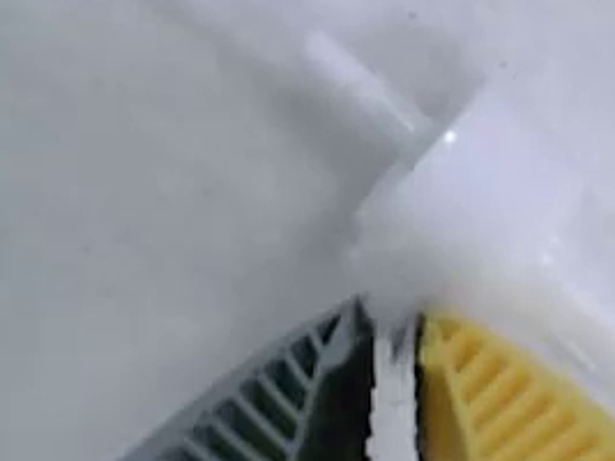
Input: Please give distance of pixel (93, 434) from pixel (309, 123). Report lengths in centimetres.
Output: 5.6 centimetres
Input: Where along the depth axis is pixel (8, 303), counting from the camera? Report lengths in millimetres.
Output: 156 millimetres
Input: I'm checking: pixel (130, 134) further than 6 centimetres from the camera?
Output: yes
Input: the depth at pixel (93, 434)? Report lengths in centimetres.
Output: 15.8 centimetres
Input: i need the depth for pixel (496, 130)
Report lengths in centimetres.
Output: 12.8 centimetres
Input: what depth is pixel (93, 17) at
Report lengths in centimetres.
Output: 14.3 centimetres
